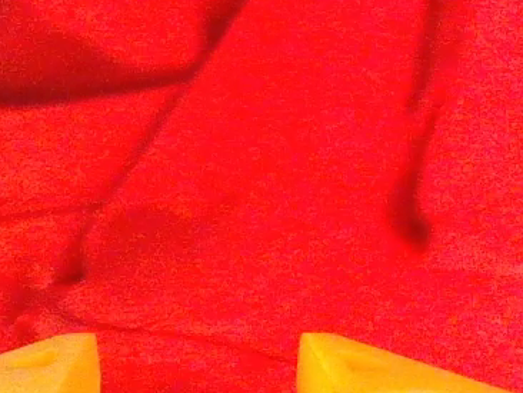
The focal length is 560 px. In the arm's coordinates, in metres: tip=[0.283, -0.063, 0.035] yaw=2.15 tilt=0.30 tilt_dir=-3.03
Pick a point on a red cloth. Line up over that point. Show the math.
Red cloth: at (197, 87)
Spot straight below the gripper: (186, 320)
Error right in the picture: about 0.003 m
Error up in the picture: about 0.045 m
Picture right, in the arm's axes = (cos(yaw), sin(yaw)) = (cos(2.15), sin(2.15)) = (-0.547, 0.837)
Picture up, in the arm's axes = (-sin(yaw), cos(yaw)) = (-0.837, -0.547)
Move = error right * picture right + error up * picture up = 0.003 * (-0.547, 0.837) + 0.045 * (-0.837, -0.547) = (-0.039, -0.022) m
New position = tip + move = (0.283, -0.063) + (-0.039, -0.022) = (0.244, -0.085) m
Distance to move = sqrt((-0.039)^2 + (-0.022)^2) = 0.045 m
Lined up before moving (within 0.02 m)? 0.045 >= 0.02, so no
